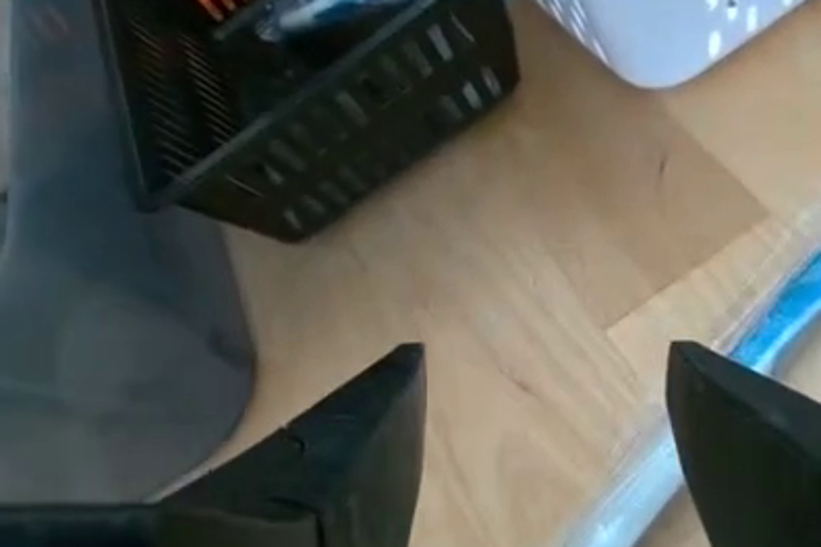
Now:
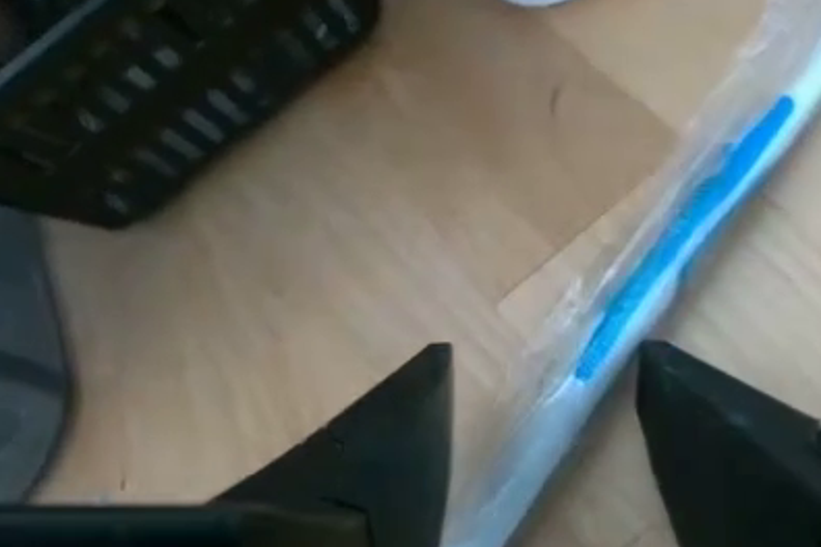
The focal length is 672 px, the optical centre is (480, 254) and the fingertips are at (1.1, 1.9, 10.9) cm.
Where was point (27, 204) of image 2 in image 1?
[241, 221]
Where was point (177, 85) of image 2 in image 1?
[361, 136]
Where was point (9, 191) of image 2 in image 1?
[232, 211]
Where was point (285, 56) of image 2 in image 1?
[442, 114]
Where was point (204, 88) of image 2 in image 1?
[380, 137]
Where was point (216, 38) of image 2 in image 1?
[396, 101]
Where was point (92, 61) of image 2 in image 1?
[311, 118]
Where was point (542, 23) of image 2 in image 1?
[655, 100]
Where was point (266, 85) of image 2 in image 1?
[424, 136]
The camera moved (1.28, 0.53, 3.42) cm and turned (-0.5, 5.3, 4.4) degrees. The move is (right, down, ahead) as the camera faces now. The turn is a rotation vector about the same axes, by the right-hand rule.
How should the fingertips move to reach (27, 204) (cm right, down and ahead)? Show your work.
In image 1: (241, 221)
Lens distortion: small
Without the rotation = (241, 221) rotated by (0.5, -5.3, -4.4) degrees = (166, 235)
Disparity in x = 166 - 27 = 139 px
Pixels from centre = 166 - 480 = -314 px
Depth = (focal length · move right - pixels from centre · move ahead) / disparity = (672 · 1.28 - (-314) · 3.42) / 139 = (860.16 - (-1073.88)) / 139 = 1934.04 / 139 = 13.9 cm
Right of the camera = (x - centre x) · depth / focal length = (27 - 480) · 13.9 / 672 = -9.4 cm
Down from the camera = (y - centre y) · depth / focal length = (204 - 254) · 13.9 / 672 = -1.0 cm
Offset = (right, down, depth) - fingertips = (-9.4, -1.0, 13.9) - (1.1, 1.9, 10.9) = (-10.5, -2.9, 3.0) cm
Between the fingers? no
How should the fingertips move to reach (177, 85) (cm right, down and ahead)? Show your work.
In image 1: (361, 136)
Lens distortion: small
Without the rotation = (361, 136) rotated by (0.5, -5.3, -4.4) degrees = (286, 139)
Disparity in x = 286 - 177 = 109 px
Pixels from centre = 286 - 480 = -194 px
Depth = (focal length · move right - pixels from centre · move ahead) / disparity = (672 · 1.28 - (-194) · 3.42) / 109 = (860.16 - (-663.48)) / 109 = 1523.64 / 109 = 14.0 cm
Right of the camera = (x - centre x) · depth / focal length = (177 - 480) · 14.0 / 672 = -6.3 cm
Down from the camera = (y - centre y) · depth / focal length = (85 - 254) · 14.0 / 672 = -3.5 cm
Offset = (right, down, depth) - fingertips = (-6.3, -3.5, 14.0) - (1.1, 1.9, 10.9) = (-7.4, -5.4, 3.1) cm
Between the fingers? no
